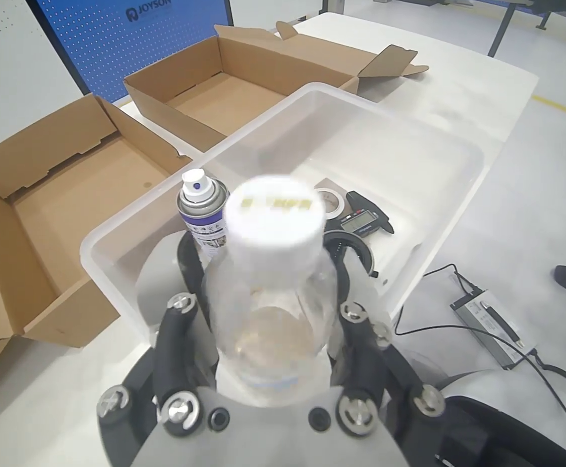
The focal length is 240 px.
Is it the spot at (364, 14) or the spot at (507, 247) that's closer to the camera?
The spot at (507, 247)
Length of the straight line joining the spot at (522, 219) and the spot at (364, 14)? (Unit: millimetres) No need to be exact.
3195 millimetres
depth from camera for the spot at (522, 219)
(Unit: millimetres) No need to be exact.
1201 millimetres
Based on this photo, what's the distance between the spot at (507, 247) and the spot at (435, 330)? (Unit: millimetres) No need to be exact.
589 millimetres
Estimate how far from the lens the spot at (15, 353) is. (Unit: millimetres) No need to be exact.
208 millimetres
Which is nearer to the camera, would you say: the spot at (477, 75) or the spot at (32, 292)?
The spot at (32, 292)
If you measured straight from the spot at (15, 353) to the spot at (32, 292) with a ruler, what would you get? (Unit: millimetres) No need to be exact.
72 millimetres
